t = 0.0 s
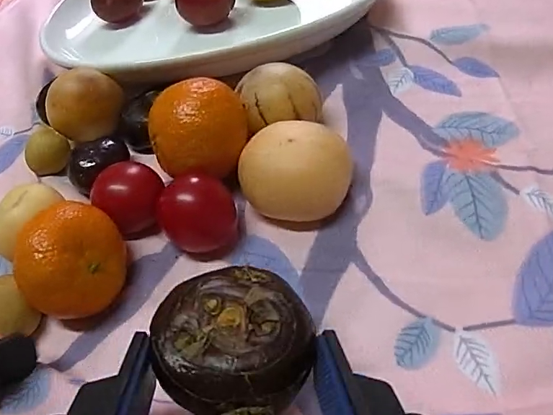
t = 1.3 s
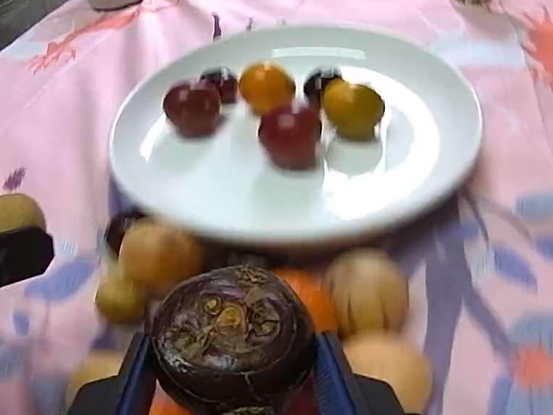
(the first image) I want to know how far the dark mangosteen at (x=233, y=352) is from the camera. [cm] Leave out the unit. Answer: 10.7
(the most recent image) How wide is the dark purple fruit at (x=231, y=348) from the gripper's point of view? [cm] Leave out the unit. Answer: 4.3
